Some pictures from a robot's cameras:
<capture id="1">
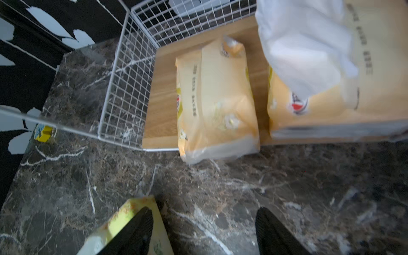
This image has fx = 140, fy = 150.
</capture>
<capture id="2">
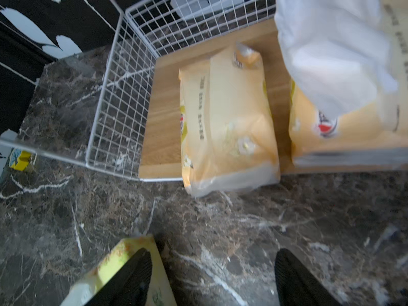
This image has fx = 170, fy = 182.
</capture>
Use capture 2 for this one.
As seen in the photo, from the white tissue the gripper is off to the left.
